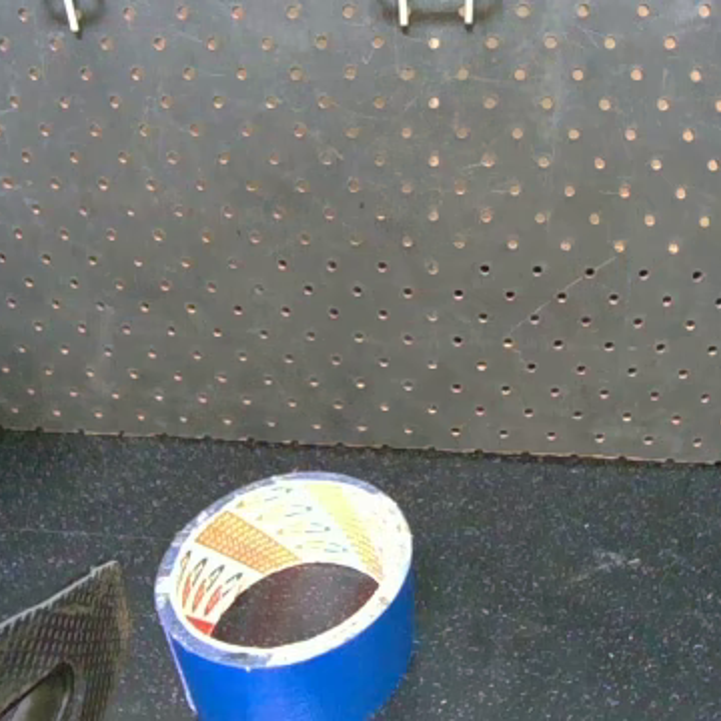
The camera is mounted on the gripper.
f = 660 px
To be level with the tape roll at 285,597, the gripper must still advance 4.9 in.
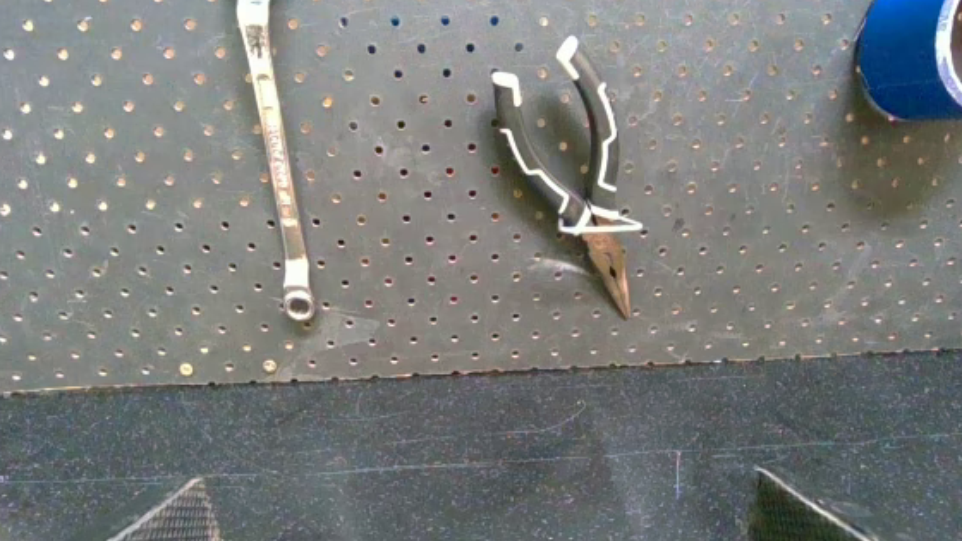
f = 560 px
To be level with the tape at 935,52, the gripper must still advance 9.4 in.
